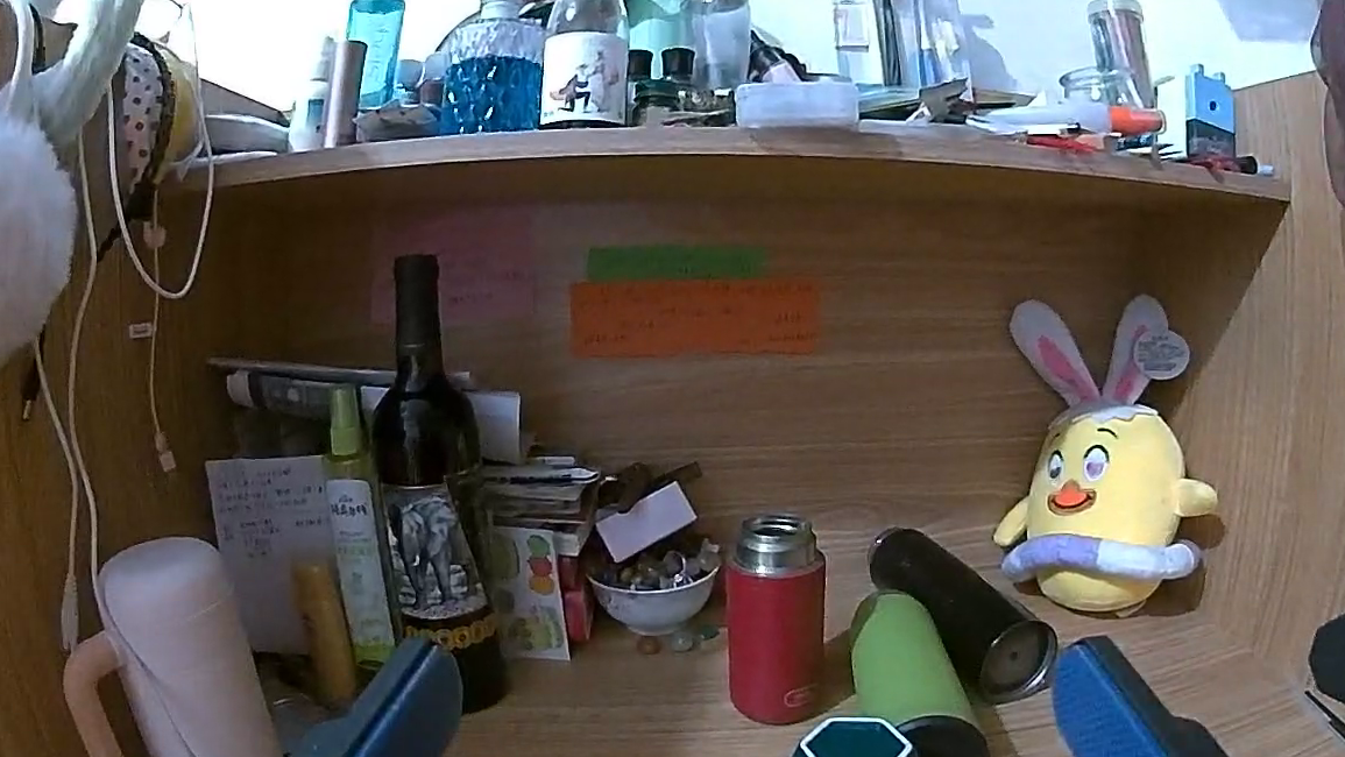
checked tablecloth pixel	not in the image
red flask position in the image	(777,632)
black flask pixel	(962,613)
green flask (x, y)	(903,679)
wine bottle pixel	(433,490)
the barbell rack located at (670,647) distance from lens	not visible
